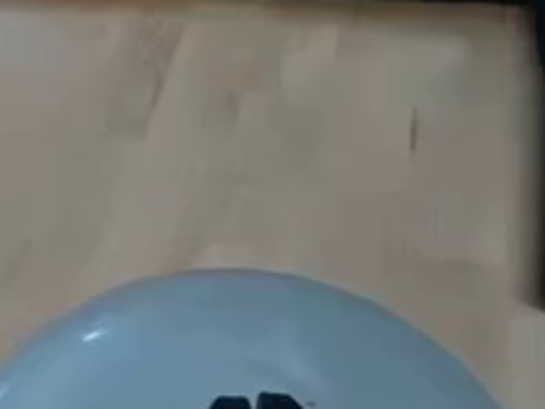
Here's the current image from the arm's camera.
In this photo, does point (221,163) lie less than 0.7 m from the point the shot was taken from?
yes
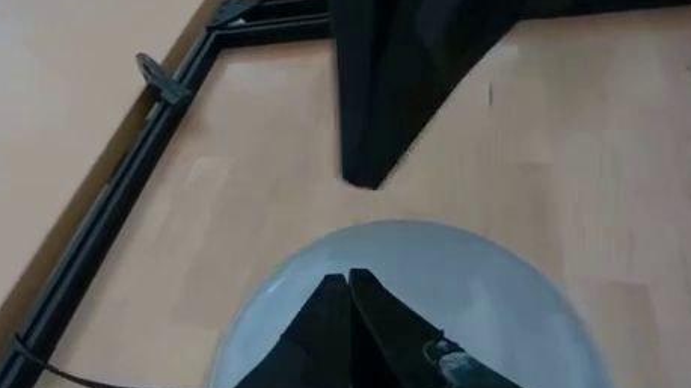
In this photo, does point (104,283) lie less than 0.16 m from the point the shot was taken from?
no
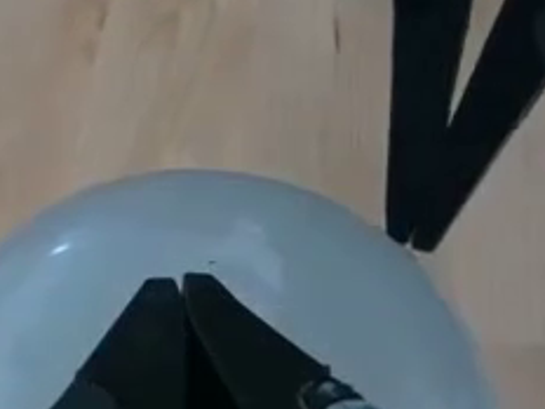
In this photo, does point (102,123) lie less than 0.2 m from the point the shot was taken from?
no
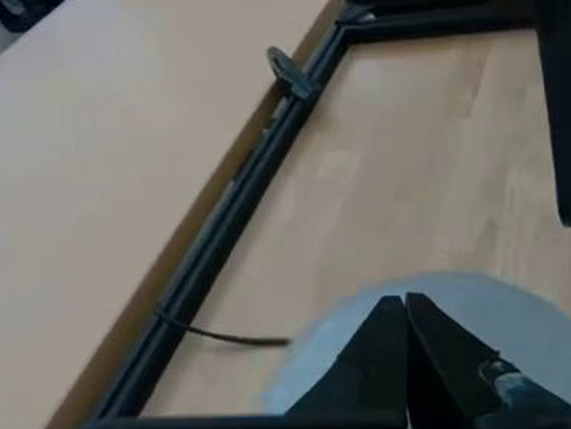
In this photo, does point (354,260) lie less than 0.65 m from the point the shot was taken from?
yes
